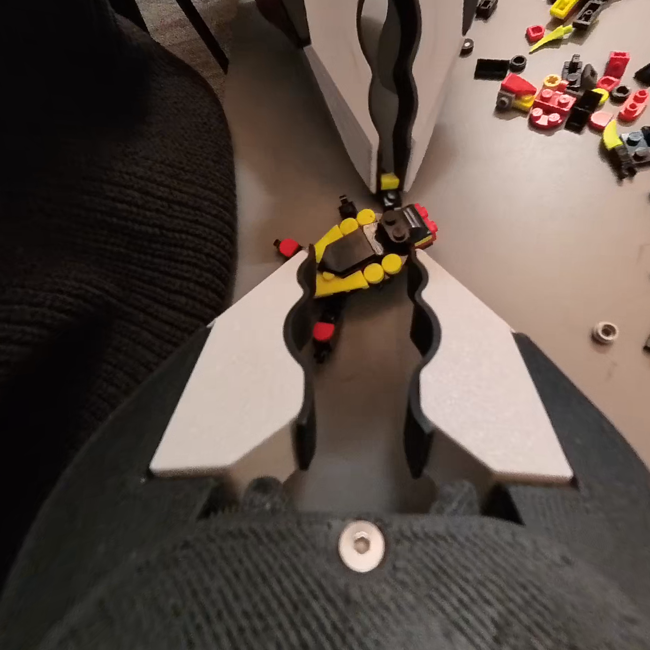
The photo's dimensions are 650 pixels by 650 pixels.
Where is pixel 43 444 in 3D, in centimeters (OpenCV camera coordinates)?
(-9.7, 4.1, 15.1)

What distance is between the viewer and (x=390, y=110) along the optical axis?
0.19 meters

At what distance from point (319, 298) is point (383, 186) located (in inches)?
2.31

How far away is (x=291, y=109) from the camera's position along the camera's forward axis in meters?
0.21

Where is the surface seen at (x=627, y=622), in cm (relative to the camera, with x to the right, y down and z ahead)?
(3.5, 3.4, 4.4)

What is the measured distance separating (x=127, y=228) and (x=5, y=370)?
0.06 m

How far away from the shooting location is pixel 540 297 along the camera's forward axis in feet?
0.47

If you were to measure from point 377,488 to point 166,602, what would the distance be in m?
0.11

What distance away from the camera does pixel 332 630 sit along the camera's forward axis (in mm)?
47

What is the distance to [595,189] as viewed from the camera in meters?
0.14

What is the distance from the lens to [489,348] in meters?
0.09

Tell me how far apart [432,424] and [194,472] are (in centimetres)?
4.2

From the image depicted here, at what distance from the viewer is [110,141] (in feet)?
0.53

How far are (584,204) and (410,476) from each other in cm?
13.1

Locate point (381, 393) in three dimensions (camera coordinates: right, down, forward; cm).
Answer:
(2.4, 2.6, 15.3)

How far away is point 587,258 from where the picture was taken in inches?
5.46

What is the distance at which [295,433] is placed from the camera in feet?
0.24
